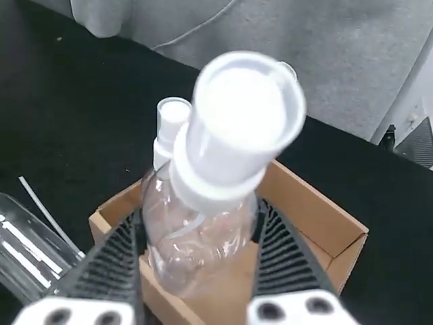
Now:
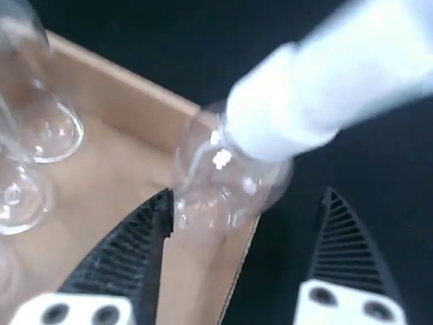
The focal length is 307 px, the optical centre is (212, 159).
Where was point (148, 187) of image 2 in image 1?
hidden
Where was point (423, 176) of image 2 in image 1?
out of view
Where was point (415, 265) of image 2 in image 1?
out of view
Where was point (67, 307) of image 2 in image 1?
on the gripper
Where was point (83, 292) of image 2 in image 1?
on the gripper
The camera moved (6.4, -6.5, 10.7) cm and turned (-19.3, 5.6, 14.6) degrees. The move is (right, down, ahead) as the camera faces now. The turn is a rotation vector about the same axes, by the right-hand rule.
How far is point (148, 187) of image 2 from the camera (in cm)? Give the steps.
In image 1: hidden, so can't triangulate
Depth ≈ 17.9 cm
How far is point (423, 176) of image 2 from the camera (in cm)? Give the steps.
In image 1: out of view, so can't triangulate
Depth ≈ 20.8 cm
